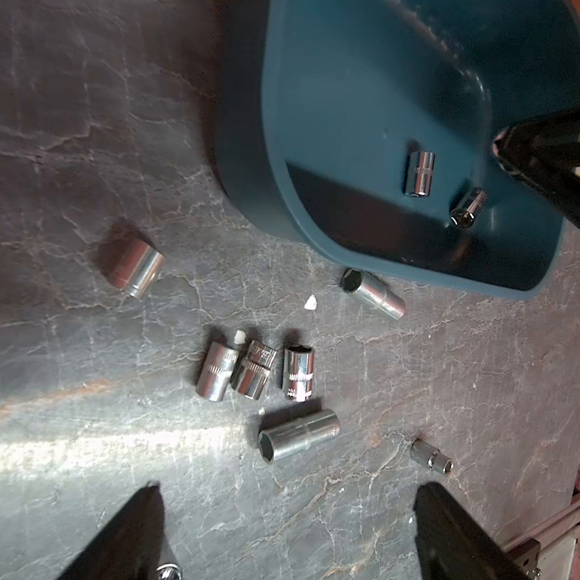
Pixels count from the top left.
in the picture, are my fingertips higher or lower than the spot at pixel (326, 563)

Higher.

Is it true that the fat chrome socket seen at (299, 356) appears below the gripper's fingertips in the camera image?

No.

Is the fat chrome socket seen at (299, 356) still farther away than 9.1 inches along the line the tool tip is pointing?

No.

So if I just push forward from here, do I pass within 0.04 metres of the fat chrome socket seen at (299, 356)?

Yes.

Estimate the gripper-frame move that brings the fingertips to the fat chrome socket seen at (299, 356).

Right: 0.2 inches / down: 1.1 inches / forward: 3.9 inches.

